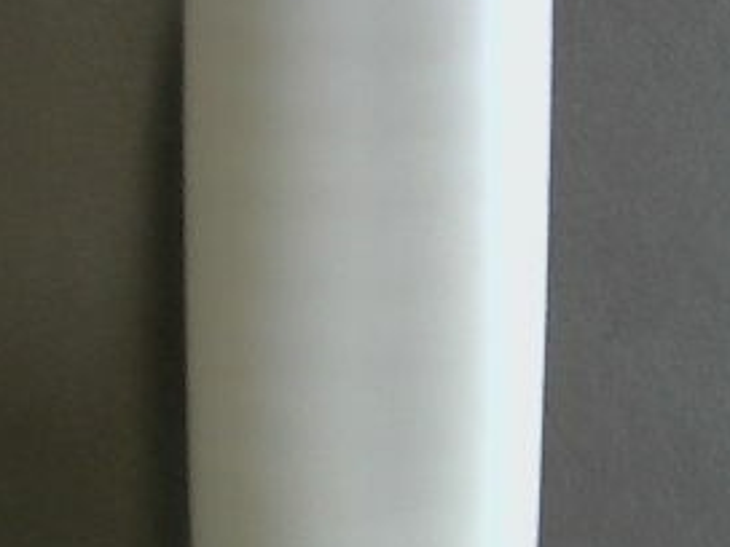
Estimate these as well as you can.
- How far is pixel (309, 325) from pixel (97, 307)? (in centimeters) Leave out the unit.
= 9.0
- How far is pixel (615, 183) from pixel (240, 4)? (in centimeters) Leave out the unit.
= 9.7
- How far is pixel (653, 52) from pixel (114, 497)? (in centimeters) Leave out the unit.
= 11.0
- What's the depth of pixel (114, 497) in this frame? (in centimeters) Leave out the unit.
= 19.5
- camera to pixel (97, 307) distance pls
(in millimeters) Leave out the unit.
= 195
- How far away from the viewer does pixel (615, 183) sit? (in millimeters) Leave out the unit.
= 201
